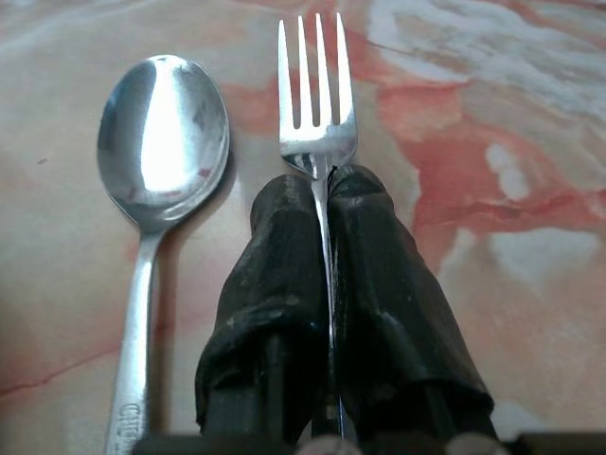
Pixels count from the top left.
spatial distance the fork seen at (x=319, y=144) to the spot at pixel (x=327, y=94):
1.0 inches.
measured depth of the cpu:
Not in this picture.
